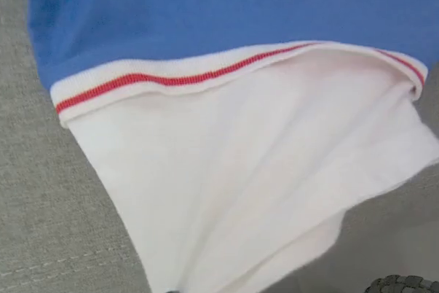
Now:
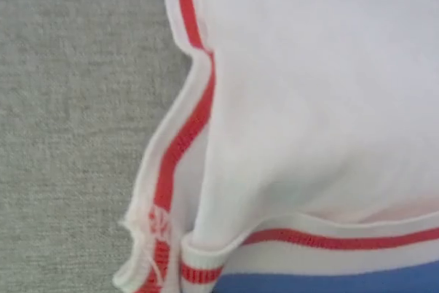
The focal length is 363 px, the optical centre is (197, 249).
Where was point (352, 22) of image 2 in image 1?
out of view
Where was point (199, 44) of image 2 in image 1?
out of view
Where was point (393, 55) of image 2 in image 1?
out of view
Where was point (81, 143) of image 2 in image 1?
out of view
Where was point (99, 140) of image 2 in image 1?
out of view
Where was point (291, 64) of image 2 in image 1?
out of view
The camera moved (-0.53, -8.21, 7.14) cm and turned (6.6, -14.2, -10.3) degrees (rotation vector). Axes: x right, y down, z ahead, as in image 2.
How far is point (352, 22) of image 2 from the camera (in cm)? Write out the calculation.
Same point in image 1: out of view, so can't triangulate
Estimated depth: about 10.5 cm
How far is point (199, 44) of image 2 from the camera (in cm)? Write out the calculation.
Same point in image 1: out of view, so can't triangulate
Estimated depth: about 10.2 cm
